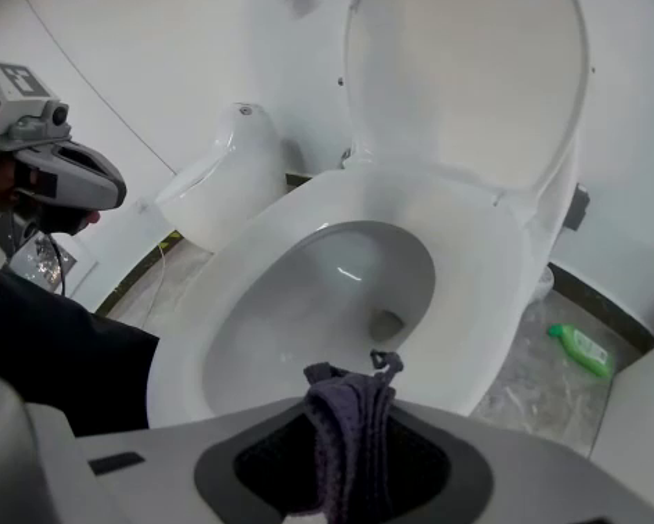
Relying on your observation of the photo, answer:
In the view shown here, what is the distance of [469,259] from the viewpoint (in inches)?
7.62

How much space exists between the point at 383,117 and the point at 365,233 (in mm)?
202

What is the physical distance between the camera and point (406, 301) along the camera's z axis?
1.235 ft

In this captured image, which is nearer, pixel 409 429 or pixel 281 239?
pixel 409 429

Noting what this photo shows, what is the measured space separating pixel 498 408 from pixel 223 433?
1.777 ft

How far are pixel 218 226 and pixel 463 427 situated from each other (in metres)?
1.091

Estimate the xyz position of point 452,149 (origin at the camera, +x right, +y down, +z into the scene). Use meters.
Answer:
(0.176, -0.170, 0.262)

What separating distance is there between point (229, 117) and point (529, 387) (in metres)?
1.372

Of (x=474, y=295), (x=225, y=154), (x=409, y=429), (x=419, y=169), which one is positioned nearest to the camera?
(x=409, y=429)

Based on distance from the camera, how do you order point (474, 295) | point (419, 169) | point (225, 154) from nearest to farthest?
point (474, 295) < point (419, 169) < point (225, 154)

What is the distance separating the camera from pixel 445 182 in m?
0.267

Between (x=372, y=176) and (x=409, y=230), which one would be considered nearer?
(x=409, y=230)

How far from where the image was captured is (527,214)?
7.14 inches

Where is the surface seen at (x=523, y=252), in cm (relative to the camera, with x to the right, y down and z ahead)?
(19.8, -1.7, 16.4)

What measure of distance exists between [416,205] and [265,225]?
21.8 centimetres

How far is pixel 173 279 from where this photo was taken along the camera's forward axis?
1.159 meters

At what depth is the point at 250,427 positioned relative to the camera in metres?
0.063

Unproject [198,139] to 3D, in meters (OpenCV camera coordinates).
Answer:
(-0.864, -0.849, 1.254)

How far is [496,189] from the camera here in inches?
9.10

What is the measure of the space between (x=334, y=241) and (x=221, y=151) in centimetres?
87.0

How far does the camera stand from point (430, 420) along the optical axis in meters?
0.063

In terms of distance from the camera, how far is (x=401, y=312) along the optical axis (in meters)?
0.412

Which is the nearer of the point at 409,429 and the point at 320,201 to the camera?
the point at 409,429
